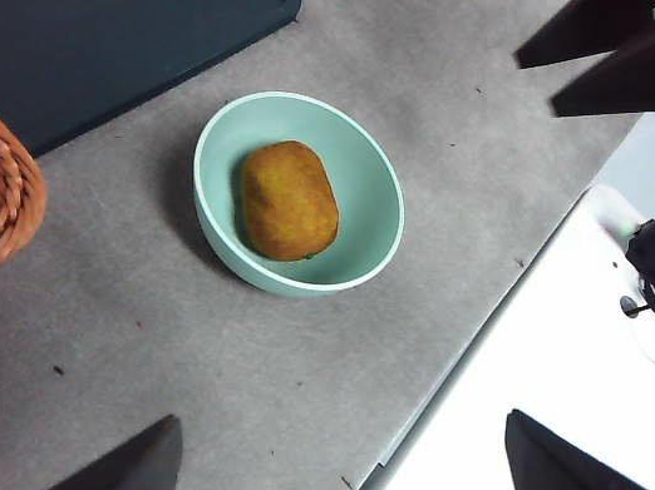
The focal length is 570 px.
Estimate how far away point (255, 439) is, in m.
0.301
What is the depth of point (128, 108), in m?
0.339
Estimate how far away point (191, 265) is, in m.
0.322
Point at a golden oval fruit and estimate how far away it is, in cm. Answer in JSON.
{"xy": [290, 199], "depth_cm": 31.3}
